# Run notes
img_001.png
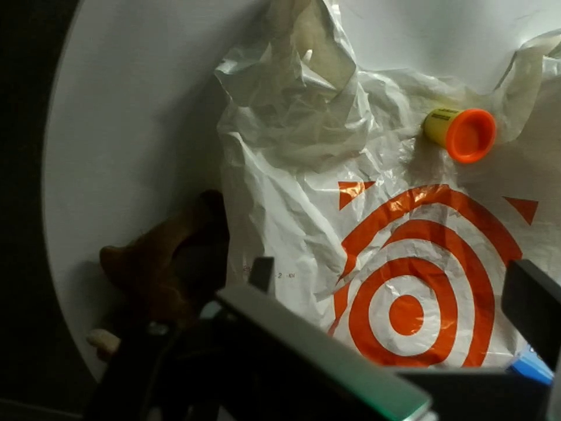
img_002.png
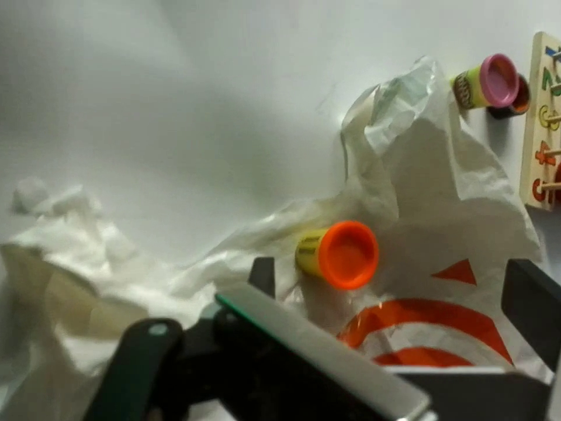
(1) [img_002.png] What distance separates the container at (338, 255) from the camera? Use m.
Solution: 0.318
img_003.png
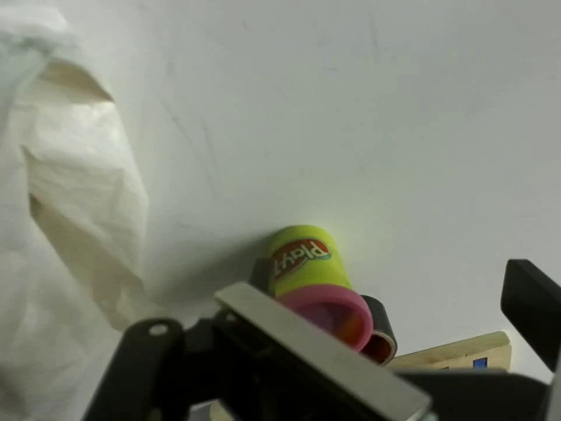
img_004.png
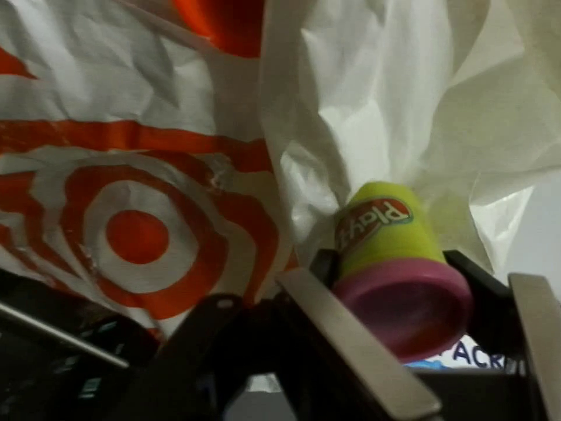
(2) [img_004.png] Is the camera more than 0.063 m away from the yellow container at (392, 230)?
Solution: yep
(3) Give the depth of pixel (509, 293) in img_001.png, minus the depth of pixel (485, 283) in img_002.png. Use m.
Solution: -0.229
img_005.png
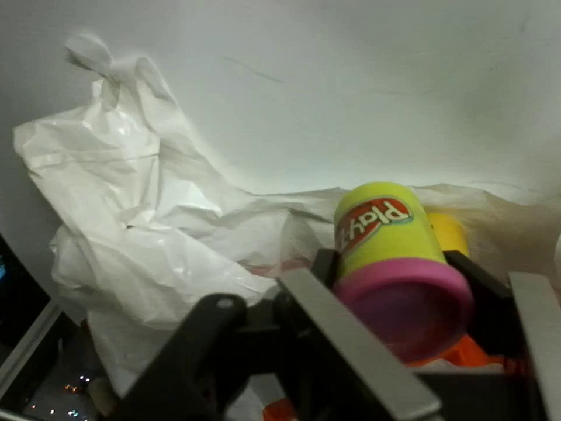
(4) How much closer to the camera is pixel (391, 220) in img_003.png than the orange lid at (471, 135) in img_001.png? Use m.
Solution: 0.171
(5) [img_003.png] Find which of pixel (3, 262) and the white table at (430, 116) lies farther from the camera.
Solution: white table at (430, 116)
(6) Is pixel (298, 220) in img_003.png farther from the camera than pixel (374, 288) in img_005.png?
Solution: yep
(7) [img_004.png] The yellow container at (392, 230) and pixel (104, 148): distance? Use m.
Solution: 0.171
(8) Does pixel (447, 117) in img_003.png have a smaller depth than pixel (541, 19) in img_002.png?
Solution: yep
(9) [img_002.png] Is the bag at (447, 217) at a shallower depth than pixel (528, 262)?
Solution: nope
